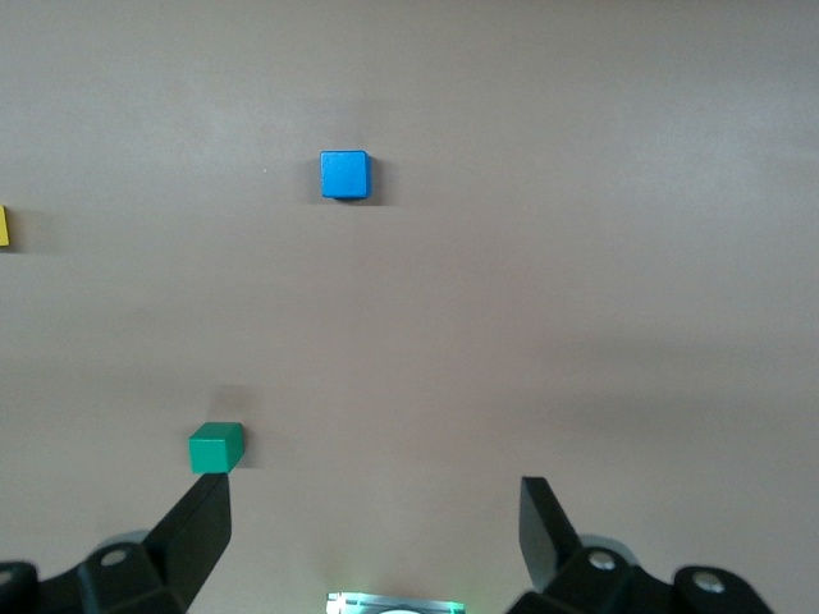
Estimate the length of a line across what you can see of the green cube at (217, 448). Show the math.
Physical size: about 6.7 cm
Opposite edges: (188, 448), (243, 448)
Size in pixels = 243 - 188 = 55 px
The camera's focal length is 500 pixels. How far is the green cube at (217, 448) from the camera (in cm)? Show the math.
Distance from the camera = focal length * physical size / size in pixels = 500 * 6.7 / 55 = 60.9 cm
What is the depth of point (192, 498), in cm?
13.3
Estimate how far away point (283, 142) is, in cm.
58.3
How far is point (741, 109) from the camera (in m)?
0.553
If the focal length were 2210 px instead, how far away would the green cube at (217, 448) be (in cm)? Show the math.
Distance from the camera = focal length * physical size / size in pixels = 2210 * 6.7 / 55 = 269.2 cm
